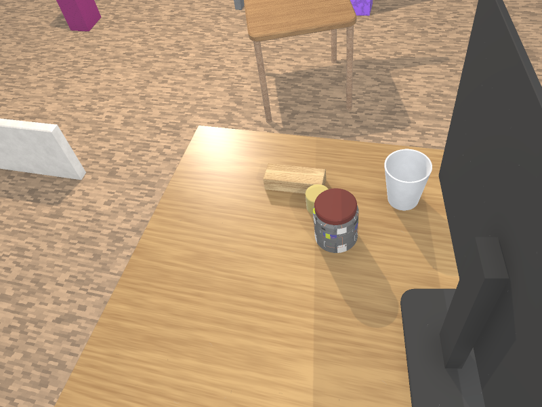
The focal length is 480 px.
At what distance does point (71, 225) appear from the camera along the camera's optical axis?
201.3cm

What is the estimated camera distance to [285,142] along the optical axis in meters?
1.104

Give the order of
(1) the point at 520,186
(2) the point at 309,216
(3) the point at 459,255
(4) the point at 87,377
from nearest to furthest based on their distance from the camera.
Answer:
(1) the point at 520,186 → (3) the point at 459,255 → (4) the point at 87,377 → (2) the point at 309,216

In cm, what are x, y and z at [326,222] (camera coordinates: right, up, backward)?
(9.6, -3.2, -83.4)

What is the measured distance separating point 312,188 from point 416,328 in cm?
32.4

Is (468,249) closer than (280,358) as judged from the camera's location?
Yes

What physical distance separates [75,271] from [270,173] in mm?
1189

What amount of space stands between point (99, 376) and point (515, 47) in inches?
30.03

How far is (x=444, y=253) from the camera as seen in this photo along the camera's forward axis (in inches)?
34.44

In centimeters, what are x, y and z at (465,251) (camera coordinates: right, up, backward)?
(28.5, -7.0, -70.9)

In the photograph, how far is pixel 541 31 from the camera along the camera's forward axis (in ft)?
8.112

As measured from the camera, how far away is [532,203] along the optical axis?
46.3 cm

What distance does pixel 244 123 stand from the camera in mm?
2289

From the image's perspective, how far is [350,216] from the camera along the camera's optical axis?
828 mm

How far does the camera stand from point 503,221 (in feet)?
1.792

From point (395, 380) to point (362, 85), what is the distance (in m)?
1.847

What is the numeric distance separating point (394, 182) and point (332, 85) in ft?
5.277

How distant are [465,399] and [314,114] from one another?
1.716m

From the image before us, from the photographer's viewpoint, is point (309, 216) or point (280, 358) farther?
point (309, 216)

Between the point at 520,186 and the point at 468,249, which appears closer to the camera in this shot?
the point at 520,186

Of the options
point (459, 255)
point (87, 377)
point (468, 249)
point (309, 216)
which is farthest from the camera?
point (309, 216)

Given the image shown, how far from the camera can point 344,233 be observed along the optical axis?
850 mm

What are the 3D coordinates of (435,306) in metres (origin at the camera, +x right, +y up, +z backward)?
(0.274, -0.170, -0.803)
